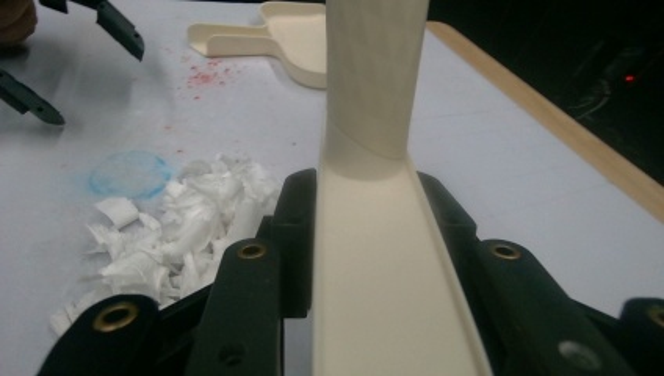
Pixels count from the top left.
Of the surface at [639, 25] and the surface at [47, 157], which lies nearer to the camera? the surface at [47, 157]
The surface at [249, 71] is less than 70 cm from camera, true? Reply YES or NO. YES
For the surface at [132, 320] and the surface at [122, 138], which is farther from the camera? the surface at [122, 138]
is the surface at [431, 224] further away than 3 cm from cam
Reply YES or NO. YES
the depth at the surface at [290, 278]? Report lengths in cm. 7.7 cm
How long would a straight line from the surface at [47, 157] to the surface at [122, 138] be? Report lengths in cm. 4.5 cm
